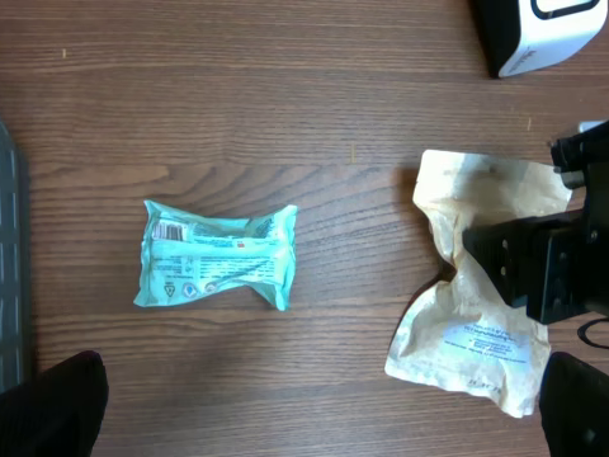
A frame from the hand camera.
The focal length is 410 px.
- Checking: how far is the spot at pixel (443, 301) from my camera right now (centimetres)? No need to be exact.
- 37 cm or so.
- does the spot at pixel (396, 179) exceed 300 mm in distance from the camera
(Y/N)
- Y.
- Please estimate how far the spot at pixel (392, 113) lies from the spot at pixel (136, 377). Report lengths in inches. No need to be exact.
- I get 13 in.
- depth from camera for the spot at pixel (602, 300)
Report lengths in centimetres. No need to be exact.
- Maybe 24 cm.
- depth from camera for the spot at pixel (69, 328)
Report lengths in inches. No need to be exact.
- 13 in.
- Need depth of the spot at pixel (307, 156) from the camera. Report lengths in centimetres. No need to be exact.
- It's roughly 37 cm from the lens.
